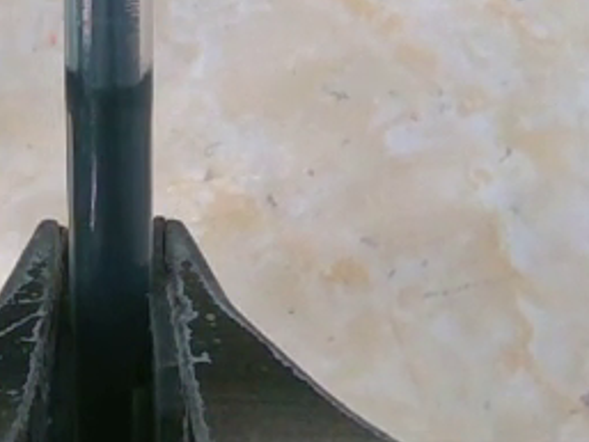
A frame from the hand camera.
(1) Depth reading at the surface at column 544, row 266?
Solution: 34.4 centimetres.
(2) distance camera the surface at column 53, row 117
Solution: 39.7 centimetres.
(3) Which sits in front relative to the camera, the surface at column 505, row 106 or the surface at column 127, row 319?
Solution: The surface at column 127, row 319.
(4) What's the depth of the surface at column 255, row 60 in this frame?
Solution: 39.3 centimetres.
(5) Identify the one closer to the camera: the surface at column 145, row 427 or the surface at column 225, row 232.
Solution: The surface at column 145, row 427.
